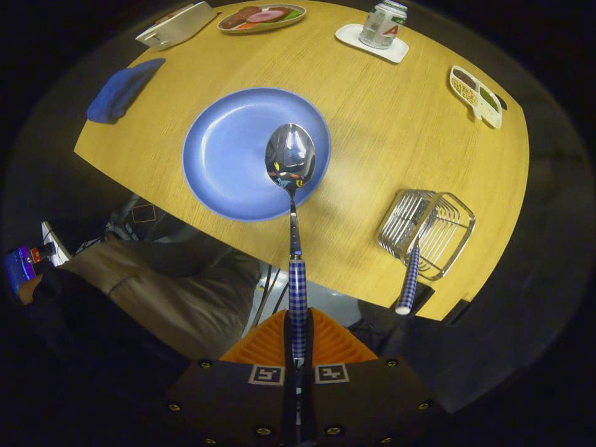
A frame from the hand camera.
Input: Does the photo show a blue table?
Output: Nope
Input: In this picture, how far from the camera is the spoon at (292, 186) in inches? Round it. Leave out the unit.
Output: 7
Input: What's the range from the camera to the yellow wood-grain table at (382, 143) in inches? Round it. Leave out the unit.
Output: 10
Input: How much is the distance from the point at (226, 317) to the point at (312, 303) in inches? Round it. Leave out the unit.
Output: 37
